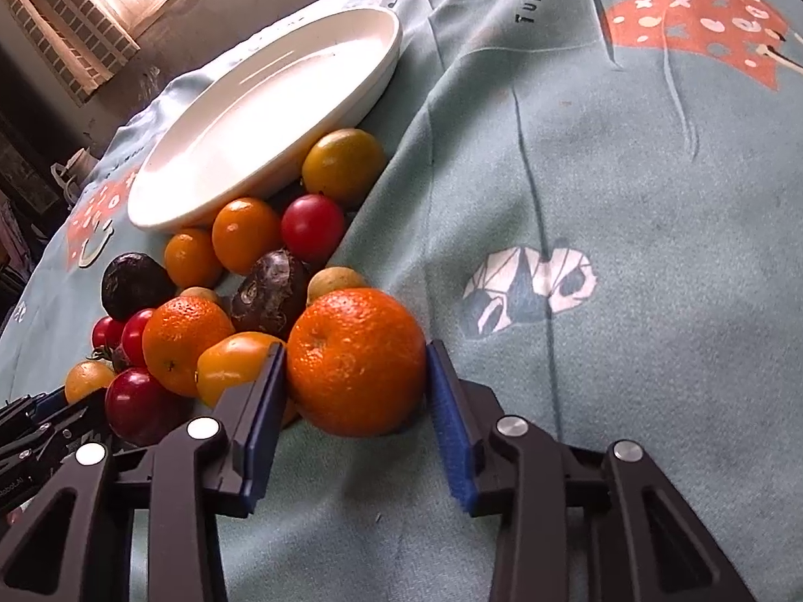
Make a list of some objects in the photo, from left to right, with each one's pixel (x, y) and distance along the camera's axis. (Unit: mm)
1. white mug: [72, 177], 889 mm
2. red tomato: [107, 332], 218 mm
3. red tomato: [131, 343], 175 mm
4. dark avocado: [132, 282], 218 mm
5. red tomato: [139, 409], 150 mm
6. white oval plate: [251, 132], 309 mm
7. dark avocado: [271, 297], 159 mm
8. red tomato: [313, 227], 174 mm

